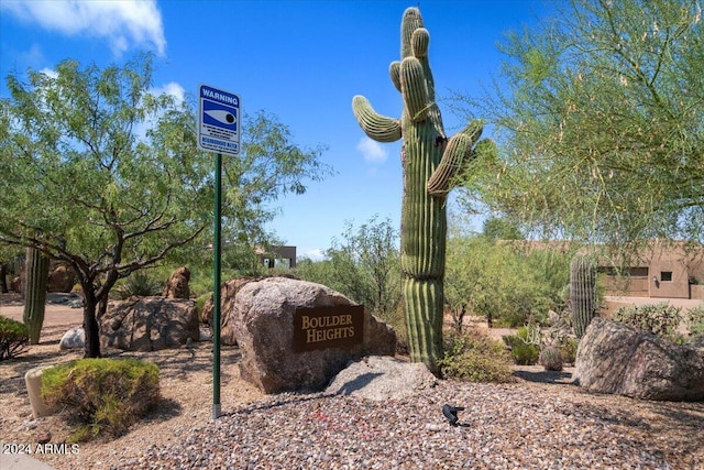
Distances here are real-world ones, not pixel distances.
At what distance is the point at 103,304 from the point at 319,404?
8.19m

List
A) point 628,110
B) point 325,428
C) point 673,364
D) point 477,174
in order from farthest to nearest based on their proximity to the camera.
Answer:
point 673,364, point 477,174, point 325,428, point 628,110

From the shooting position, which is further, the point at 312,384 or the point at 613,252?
the point at 312,384

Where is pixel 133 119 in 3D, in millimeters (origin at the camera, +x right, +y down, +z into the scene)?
(-3636, -1923, 8570)

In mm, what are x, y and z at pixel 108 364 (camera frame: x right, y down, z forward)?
(-2787, 1485, 5887)

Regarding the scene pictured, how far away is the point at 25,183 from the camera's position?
7.23m

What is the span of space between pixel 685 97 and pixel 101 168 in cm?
752

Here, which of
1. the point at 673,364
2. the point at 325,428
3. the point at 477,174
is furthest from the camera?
the point at 673,364

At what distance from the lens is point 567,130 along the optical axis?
4.30 meters

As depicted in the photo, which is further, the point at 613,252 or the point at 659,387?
the point at 659,387

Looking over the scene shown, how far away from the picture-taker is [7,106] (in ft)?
25.7

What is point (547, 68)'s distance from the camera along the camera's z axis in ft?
15.7

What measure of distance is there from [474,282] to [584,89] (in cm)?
1253

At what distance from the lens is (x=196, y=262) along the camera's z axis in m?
9.51

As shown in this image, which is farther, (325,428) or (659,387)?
(659,387)

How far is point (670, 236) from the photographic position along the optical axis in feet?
16.5

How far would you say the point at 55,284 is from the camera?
26.5 metres

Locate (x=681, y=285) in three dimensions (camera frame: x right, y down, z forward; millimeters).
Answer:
(22506, 3457, 35156)

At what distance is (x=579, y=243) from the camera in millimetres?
4695

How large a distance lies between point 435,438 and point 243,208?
5798mm

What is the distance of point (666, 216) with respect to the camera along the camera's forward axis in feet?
14.7

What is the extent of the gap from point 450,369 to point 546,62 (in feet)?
14.5

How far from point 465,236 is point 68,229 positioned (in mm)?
12965
